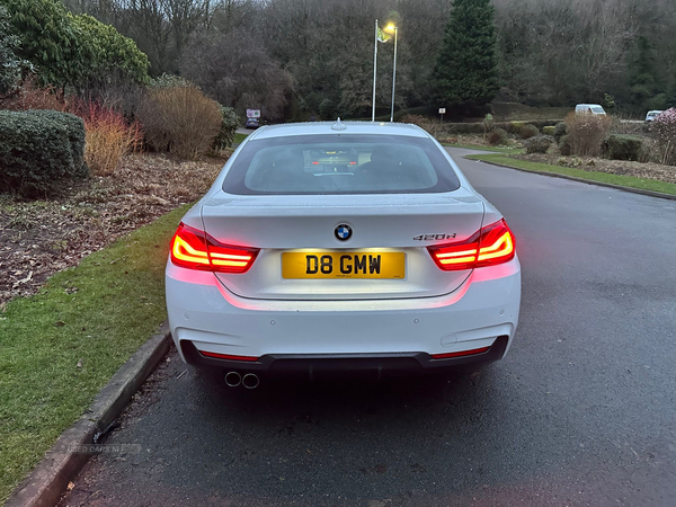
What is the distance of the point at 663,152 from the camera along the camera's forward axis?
20.4 metres

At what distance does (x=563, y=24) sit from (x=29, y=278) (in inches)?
2893

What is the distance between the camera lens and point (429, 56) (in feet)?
215

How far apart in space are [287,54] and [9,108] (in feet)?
202

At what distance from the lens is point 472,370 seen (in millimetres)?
2795

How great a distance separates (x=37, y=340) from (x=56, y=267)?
75.7 inches

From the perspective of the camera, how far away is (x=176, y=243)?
2729mm

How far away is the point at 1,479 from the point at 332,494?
1420 millimetres

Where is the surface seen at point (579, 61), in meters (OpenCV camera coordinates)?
(28.80, -22.90, 62.44)

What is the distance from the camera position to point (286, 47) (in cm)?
6656

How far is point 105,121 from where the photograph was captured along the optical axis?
427 inches

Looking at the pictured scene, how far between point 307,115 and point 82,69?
49.4m

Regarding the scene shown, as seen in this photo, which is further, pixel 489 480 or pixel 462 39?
pixel 462 39

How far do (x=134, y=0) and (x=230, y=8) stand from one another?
31.2ft

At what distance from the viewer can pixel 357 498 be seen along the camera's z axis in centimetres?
233

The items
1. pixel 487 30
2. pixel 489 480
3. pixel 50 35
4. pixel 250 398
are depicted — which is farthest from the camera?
pixel 487 30

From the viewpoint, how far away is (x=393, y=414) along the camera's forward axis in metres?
3.06

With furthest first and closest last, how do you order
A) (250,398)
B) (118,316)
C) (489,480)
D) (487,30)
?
(487,30)
(118,316)
(250,398)
(489,480)

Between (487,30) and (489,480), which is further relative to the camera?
(487,30)

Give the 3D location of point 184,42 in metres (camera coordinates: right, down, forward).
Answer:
(-15.58, -21.40, 53.06)

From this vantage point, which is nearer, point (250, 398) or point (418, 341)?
point (418, 341)

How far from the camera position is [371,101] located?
190 feet

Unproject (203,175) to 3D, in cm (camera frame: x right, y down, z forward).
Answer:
(-331, -193, 1289)
